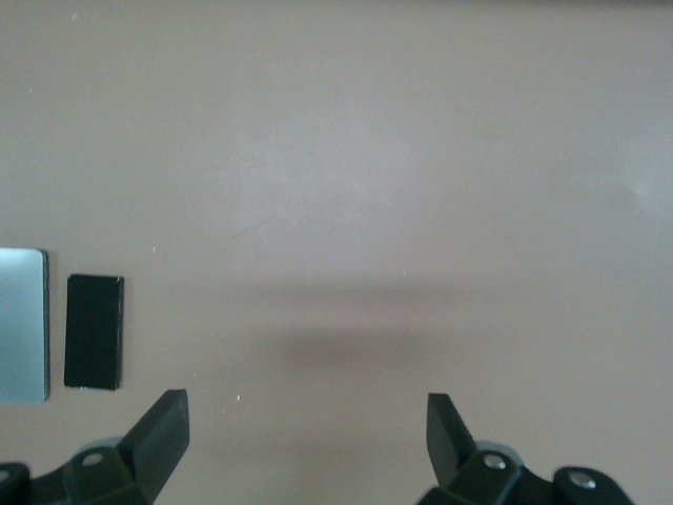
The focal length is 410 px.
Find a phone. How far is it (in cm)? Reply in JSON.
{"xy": [95, 331], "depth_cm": 55.0}
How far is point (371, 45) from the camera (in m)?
0.53
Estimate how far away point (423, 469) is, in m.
0.58
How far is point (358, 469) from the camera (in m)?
0.58
